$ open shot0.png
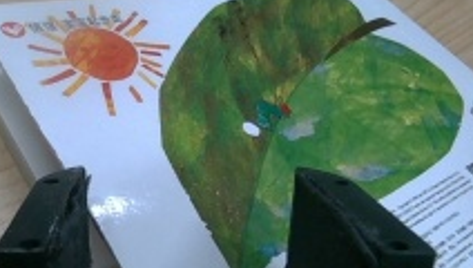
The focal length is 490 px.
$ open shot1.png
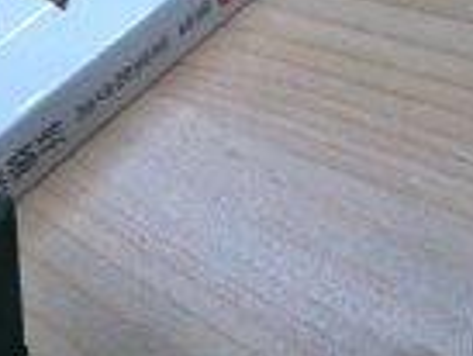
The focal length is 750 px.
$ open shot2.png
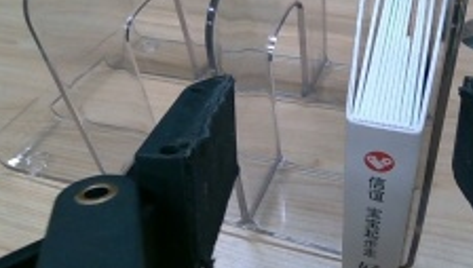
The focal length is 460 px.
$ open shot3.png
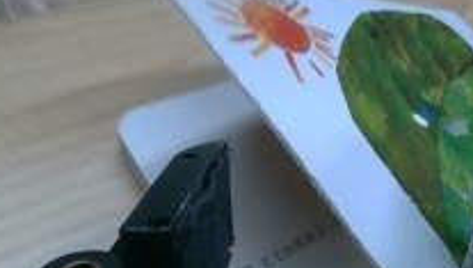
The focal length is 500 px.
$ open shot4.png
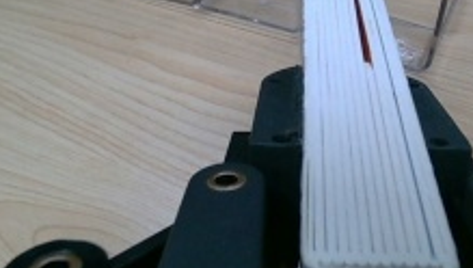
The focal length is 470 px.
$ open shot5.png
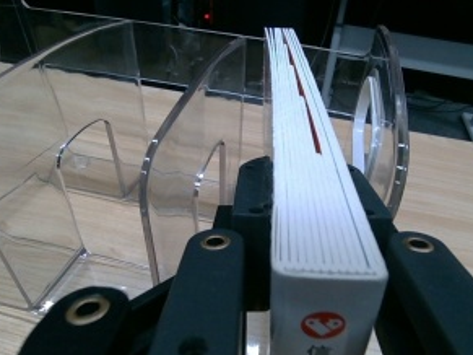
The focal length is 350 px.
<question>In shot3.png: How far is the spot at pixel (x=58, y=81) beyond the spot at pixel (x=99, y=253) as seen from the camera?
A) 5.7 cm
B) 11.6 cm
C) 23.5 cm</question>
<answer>B) 11.6 cm</answer>
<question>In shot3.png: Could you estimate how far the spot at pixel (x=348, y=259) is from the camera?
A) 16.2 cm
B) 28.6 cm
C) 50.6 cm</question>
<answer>A) 16.2 cm</answer>
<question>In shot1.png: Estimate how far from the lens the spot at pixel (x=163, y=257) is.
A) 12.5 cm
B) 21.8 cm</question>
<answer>A) 12.5 cm</answer>
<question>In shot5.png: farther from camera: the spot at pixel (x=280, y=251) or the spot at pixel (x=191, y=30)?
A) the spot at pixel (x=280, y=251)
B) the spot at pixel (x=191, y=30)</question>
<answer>B) the spot at pixel (x=191, y=30)</answer>
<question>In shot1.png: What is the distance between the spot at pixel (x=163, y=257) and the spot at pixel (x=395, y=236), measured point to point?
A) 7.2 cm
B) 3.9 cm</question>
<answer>B) 3.9 cm</answer>
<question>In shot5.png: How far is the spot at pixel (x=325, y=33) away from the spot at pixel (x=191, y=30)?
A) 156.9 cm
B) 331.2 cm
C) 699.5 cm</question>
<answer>A) 156.9 cm</answer>
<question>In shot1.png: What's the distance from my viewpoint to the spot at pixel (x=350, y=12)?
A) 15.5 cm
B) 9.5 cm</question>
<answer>A) 15.5 cm</answer>
